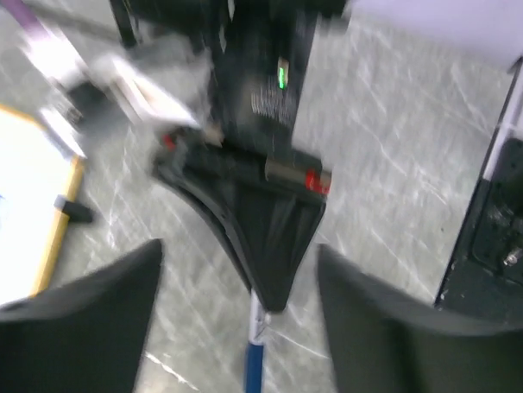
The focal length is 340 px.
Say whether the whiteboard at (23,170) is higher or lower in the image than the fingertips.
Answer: higher
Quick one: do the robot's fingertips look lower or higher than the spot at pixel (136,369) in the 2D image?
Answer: higher
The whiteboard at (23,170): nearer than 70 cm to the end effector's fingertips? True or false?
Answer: true
